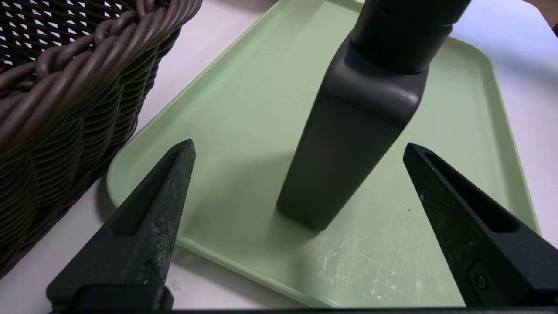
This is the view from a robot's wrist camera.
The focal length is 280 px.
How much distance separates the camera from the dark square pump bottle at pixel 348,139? 0.108 meters
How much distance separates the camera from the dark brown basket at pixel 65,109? 0.078 meters
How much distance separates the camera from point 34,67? 0.075 meters
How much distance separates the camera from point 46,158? 0.099 meters
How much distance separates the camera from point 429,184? 0.103 meters
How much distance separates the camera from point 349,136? 0.107 meters
